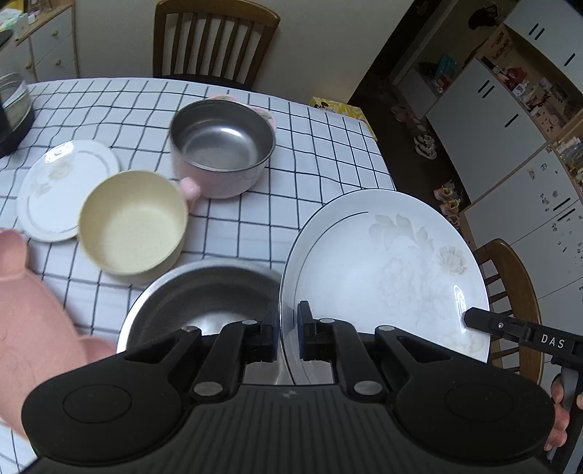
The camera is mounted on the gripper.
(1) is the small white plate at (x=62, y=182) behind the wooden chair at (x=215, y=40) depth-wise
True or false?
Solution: false
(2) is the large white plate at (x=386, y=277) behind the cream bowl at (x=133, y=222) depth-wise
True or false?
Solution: false
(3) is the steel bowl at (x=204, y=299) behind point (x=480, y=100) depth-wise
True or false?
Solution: false
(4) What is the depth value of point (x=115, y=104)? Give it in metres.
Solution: roughly 0.328 m
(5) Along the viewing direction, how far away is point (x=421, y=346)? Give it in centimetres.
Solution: roughly 8.1 cm
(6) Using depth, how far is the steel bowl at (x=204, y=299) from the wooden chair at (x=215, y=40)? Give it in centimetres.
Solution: roughly 100.5 cm
